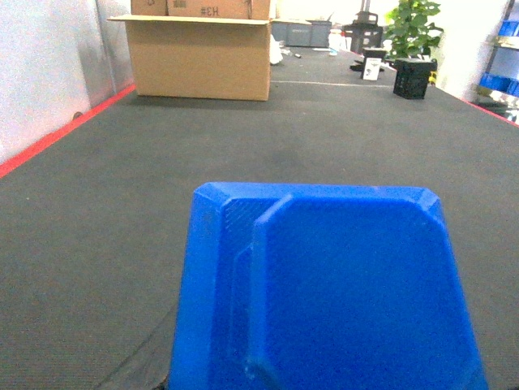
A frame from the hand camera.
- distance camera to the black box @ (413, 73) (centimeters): 122.2
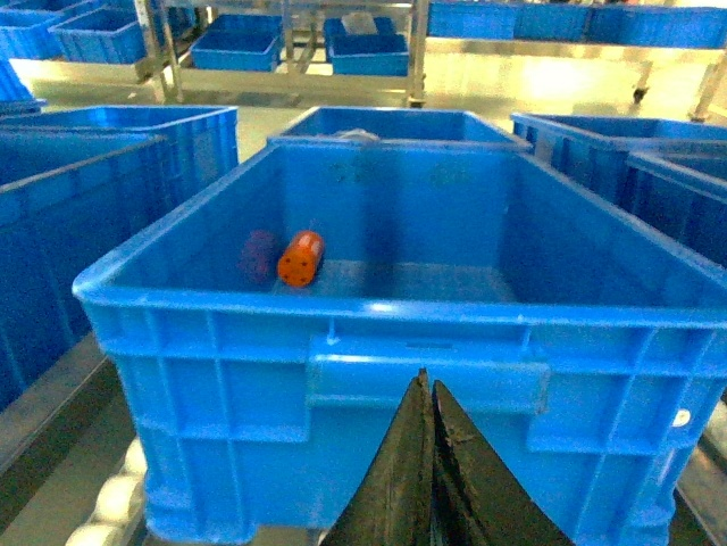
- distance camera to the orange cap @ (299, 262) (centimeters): 54.2
